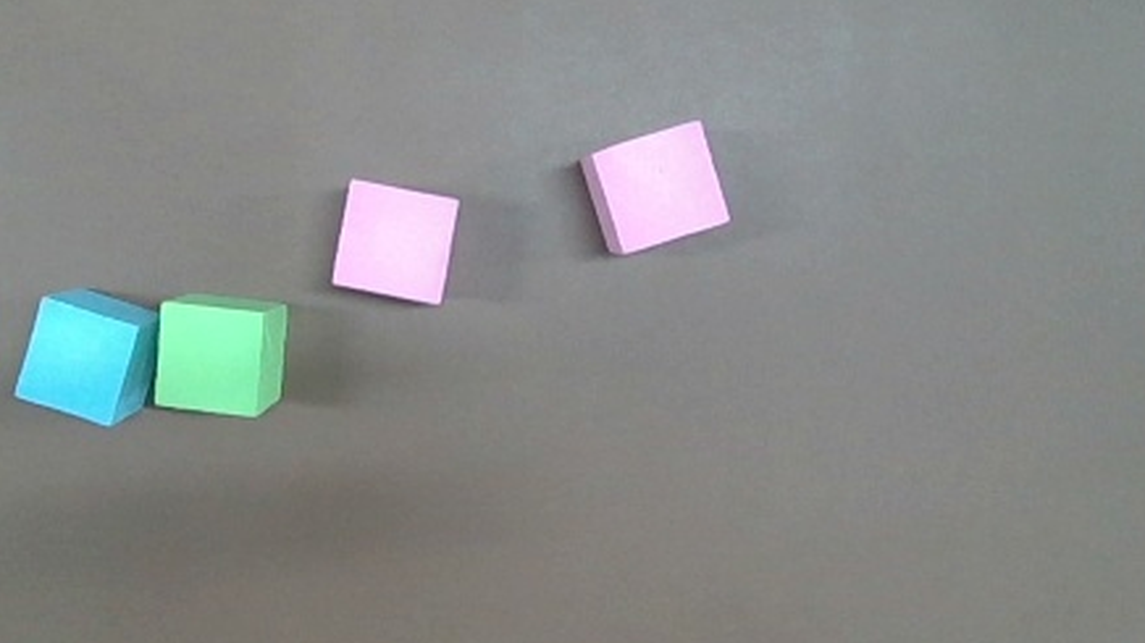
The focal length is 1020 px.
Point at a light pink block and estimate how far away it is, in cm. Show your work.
Pixel: (397, 229)
Opposite edges: (342, 232), (451, 252)
Size in the image = √((451 - 342)² + (252 - 232)²) = 111 px
Physical size ≈ 6.1 cm
Distance = focal length · physical size / size in the image = 1020 · 6.1 / 111 = 56.1 cm
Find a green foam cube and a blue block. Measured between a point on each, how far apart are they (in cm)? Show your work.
Green foam cube: at (216, 345), depth ≈ 56.9 cm
Blue block: at (87, 366), depth ≈ 57.5 cm
Difference across the image ≈ 7.6 cm
Depth difference = 57.5 - 56.9 = 0.6 cm
Total distance = √(difference across the image² + depth difference²) = √(7.6² + 0.6²) = 7.6 cm
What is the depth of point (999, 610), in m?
0.640
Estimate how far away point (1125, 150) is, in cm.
61.0
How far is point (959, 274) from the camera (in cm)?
62.0
